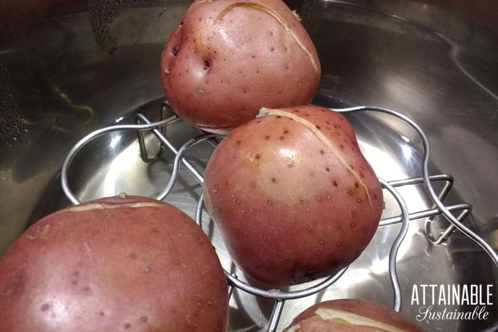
gripper aperture needed for the red potato near (293, 195)? Roughly is fine. Answer in a sentence. It measures about 7 centimeters.
I'd like the distance from the camera to the red potato near (293, 195). Roughly is fine. Answer in a sentence. It's roughly 19 centimeters from the lens.
